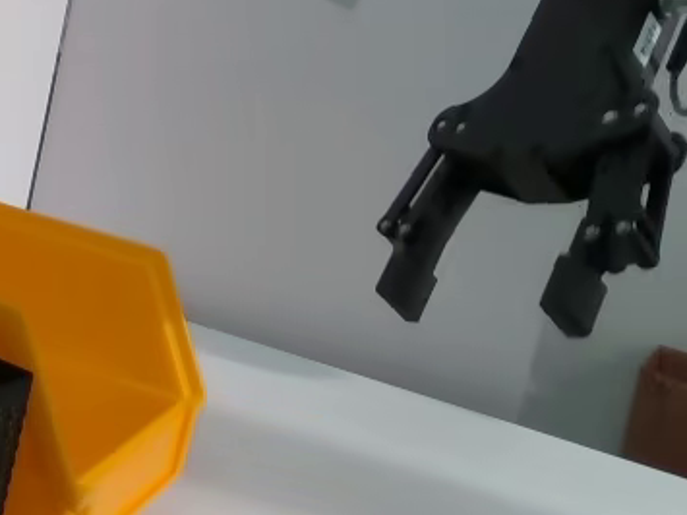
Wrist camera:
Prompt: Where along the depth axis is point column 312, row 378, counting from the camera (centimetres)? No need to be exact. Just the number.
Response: 81

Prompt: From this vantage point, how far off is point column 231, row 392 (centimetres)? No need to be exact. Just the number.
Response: 75

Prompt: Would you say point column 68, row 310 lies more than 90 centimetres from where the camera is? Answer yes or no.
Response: No.

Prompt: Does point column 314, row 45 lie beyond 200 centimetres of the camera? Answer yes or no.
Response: No.

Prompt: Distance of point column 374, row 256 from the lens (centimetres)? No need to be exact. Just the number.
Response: 88

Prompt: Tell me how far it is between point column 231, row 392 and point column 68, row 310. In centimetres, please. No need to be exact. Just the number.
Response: 23

